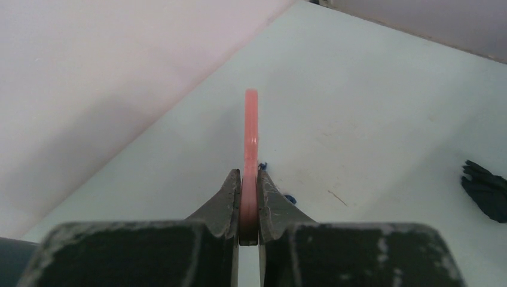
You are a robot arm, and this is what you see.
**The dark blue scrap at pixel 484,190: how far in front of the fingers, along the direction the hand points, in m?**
0.029 metres

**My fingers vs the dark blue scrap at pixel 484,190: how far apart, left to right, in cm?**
right: 20.4 centimetres

